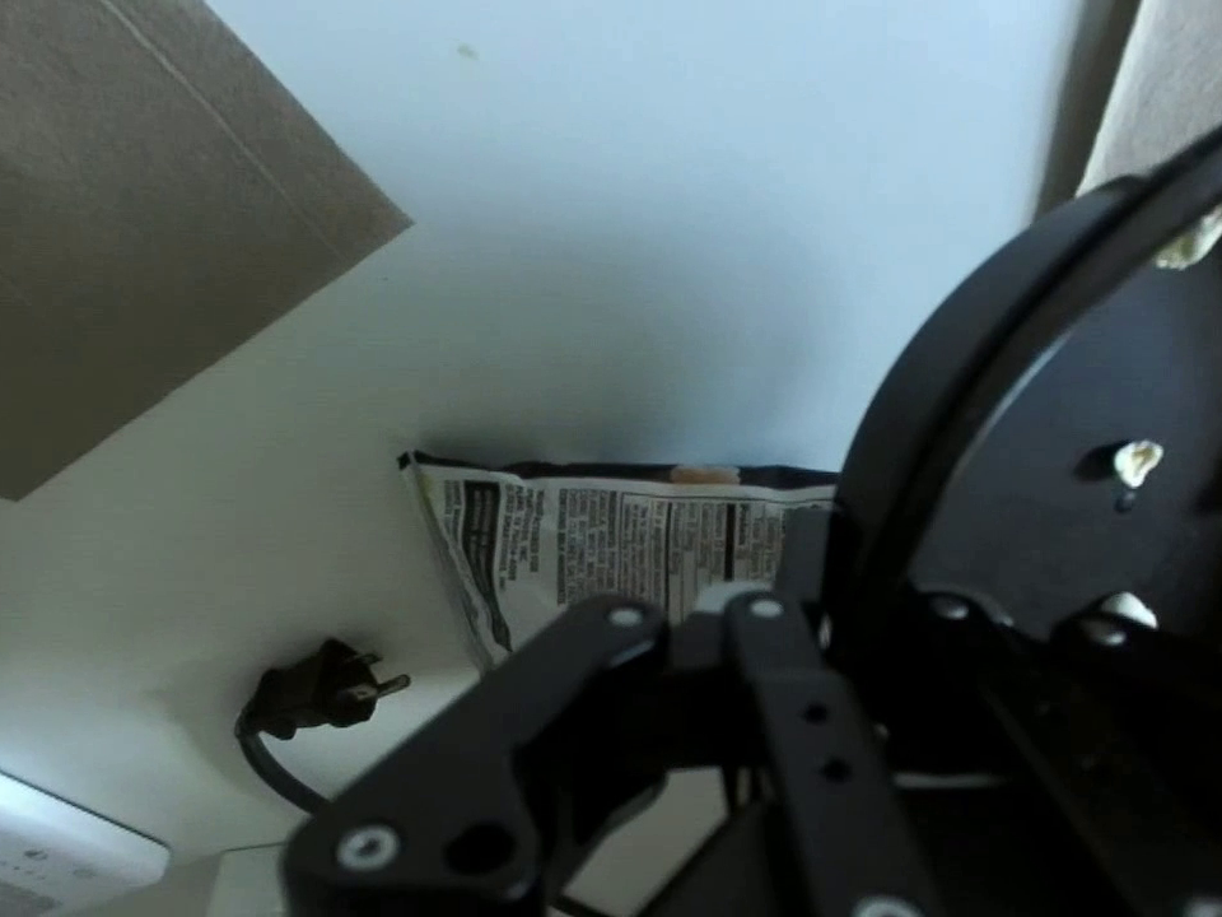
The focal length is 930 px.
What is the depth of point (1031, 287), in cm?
12.1
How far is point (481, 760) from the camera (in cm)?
9.5
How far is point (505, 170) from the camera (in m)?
0.214
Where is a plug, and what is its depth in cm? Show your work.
Position in the image: (322, 692)
Edges: (301, 660), (335, 726)
Apparent size = √((335 - 301)² + (726 - 660)²) = 74 px
True size ≈ 2.7 cm
Distance = focal length × true size / apparent size = 930 × 2.7 / 74 = 33.9 cm
